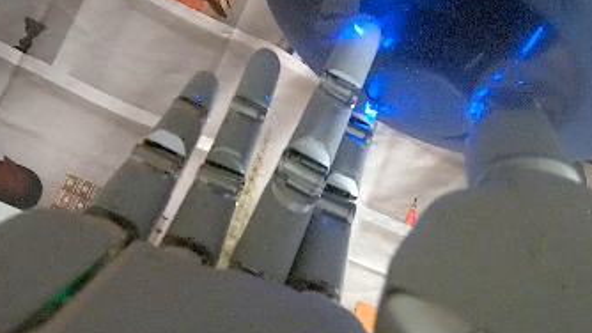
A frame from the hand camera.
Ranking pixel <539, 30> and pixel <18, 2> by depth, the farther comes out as pixel <18, 2>.
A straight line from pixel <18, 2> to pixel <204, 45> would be 23.6 cm long.
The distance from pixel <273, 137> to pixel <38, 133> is 29.9 cm.
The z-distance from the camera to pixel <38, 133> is 50.1 cm.
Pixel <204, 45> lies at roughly 55.1 cm from the camera.
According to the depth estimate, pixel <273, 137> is 56.3 cm from the camera.
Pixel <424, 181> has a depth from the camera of 60.5 cm.
